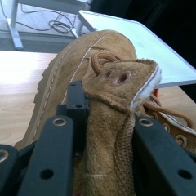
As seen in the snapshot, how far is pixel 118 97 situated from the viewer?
0.281 ft

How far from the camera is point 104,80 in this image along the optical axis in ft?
0.326

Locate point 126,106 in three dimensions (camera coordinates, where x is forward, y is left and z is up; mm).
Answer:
(81, -12, -4)

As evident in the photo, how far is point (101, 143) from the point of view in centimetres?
7.8

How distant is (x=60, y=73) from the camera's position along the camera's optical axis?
14.9 centimetres

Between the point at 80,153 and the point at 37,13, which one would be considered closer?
the point at 80,153

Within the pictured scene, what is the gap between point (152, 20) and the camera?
5.159 ft

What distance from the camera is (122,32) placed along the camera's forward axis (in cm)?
44.2

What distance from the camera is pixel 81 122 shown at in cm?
8.4

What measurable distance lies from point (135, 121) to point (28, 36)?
1850 mm

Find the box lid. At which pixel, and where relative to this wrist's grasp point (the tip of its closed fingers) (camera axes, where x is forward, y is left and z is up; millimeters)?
[140,45], offset (330, -108, 122)

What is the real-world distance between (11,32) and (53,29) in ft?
1.822

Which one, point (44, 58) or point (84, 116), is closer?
point (84, 116)

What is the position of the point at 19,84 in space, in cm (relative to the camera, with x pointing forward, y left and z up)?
(40.6, 18.8, 3.2)

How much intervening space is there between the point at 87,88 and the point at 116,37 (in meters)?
0.096

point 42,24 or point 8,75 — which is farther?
point 42,24

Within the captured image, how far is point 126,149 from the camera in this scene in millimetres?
76

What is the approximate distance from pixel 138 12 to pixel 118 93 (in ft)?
6.015
